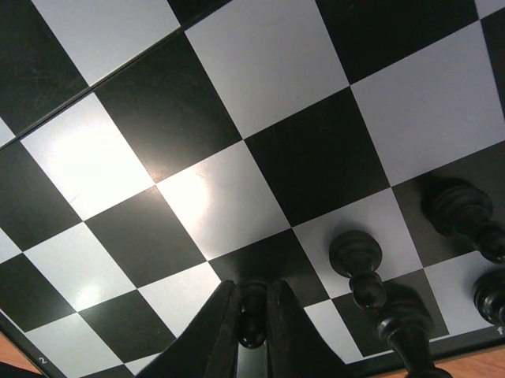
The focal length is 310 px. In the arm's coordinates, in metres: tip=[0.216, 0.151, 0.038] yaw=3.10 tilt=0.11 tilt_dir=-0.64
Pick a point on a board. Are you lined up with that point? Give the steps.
Board: pixel (268, 79)
Where the gripper would land: (256, 297)
Gap right in the picture ≈ 0.002 m
Gap up in the picture ≈ 0.064 m
Picture right, in the arm's axes = (cos(yaw), sin(yaw)) = (cos(3.10), sin(3.10)) = (-0.999, 0.042)
Picture up, in the arm's axes = (-sin(yaw), cos(yaw)) = (-0.042, -0.999)
Move = gap right · picture right + gap up · picture up = 0.002 · (-0.999, 0.042) + 0.064 · (-0.042, -0.999) = (-0.005, -0.064) m
Goal = tip + move = (0.216, 0.151) + (-0.005, -0.064) = (0.211, 0.087) m
Distance to move = √((-0.005)² + (-0.064)²) = 0.064 m
Lined up (within 0.02 m)? 0.064 ≥ 0.02, so no
